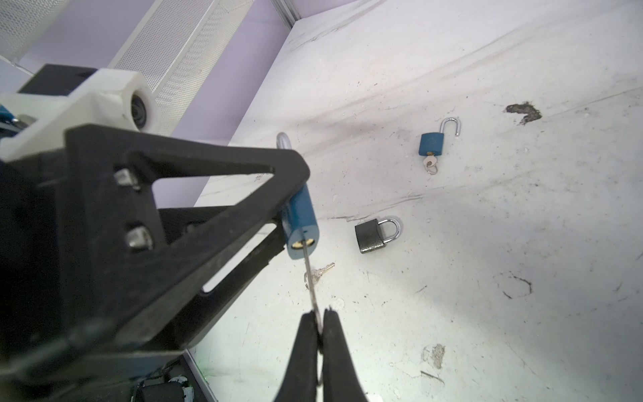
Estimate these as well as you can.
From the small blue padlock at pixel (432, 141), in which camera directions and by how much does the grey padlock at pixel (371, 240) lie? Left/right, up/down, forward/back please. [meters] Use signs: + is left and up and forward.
0.074, -0.108, -0.012

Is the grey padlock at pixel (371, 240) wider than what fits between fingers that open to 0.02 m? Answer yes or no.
yes

